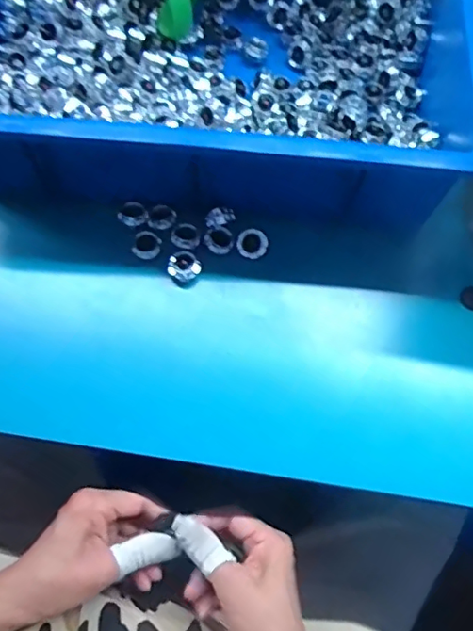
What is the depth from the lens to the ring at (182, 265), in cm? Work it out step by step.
Edge pixels: (166, 267), (202, 267)
Actual span parallel to the image plane ≈ 3.0 cm
Span in the image = 202 - 166 = 36 px
Focal length ≈ 560 px
Distance from the camera = focal length × actual span / span in the image = 560 × 3.0 / 36 = 46.7 cm
